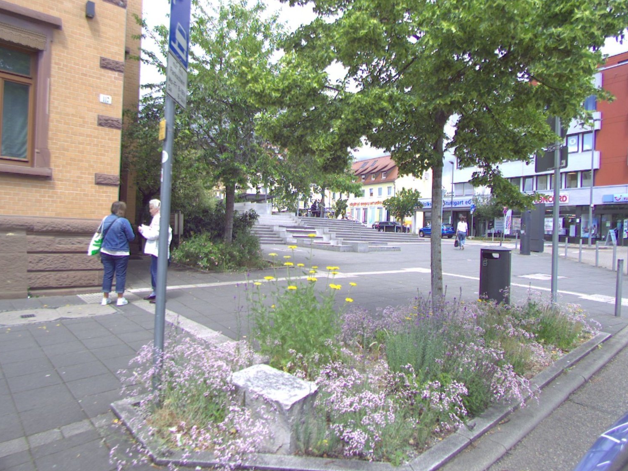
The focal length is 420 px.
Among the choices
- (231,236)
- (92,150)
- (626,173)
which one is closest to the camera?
(92,150)

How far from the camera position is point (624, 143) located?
133 feet

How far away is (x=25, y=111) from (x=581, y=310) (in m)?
10.2

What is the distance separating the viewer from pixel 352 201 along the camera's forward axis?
245 feet

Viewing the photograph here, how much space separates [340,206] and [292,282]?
53.7 m

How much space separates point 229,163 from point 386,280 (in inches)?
179

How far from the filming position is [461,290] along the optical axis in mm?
9093

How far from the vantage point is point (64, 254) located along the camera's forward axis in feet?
23.5

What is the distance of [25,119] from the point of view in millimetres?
7118

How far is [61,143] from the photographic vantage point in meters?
7.17

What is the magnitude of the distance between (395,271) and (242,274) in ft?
14.2

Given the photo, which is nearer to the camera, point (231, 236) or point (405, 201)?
point (231, 236)

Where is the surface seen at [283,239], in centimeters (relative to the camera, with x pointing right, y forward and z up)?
(-162, 2194, -19)

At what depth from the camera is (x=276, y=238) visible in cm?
2167

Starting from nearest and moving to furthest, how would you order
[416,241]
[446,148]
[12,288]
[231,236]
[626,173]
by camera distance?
[446,148] < [12,288] < [231,236] < [416,241] < [626,173]

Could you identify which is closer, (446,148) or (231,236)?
(446,148)

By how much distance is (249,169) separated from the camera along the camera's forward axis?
975 cm

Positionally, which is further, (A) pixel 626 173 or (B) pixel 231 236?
(A) pixel 626 173

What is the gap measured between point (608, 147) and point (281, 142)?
1842 inches

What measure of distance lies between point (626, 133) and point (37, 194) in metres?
47.7

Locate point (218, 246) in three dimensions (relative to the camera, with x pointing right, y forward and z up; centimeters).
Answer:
(-242, 1044, -28)

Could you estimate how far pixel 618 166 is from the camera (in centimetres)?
4102

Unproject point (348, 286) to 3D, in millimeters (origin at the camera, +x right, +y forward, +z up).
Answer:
(704, 8994, -1029)
